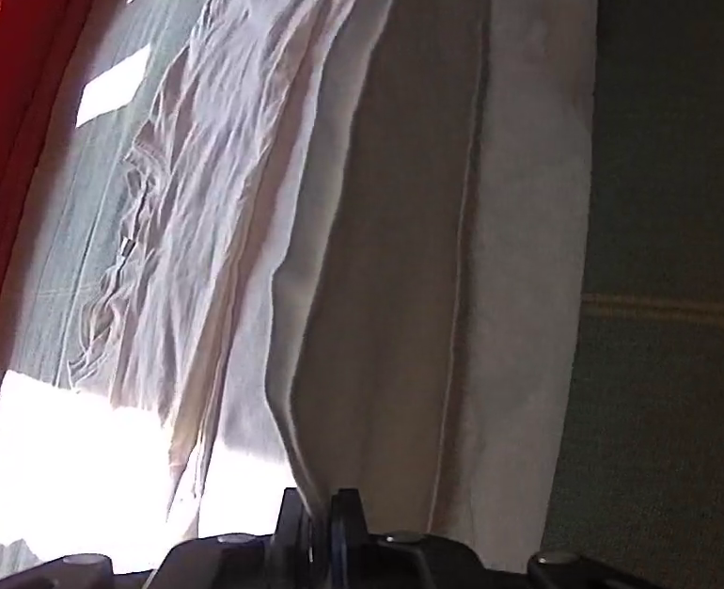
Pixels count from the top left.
Looking through the camera, the surface at (654,327) is about 21.1cm away.
From the viewpoint of this photo, the surface at (266,241) is 37.0cm away.
The surface at (689,158) is at a depth of 21.9cm.
Straight-line distance, the surface at (25,360) to the surface at (574,516): 57.4cm.
Seen from the camera, the surface at (574,516) lies at a depth of 20.6cm.
In this image, the depth of the surface at (308,2) is roughly 40.9cm.
The camera is separated from the surface at (25,360) by 62.4cm.
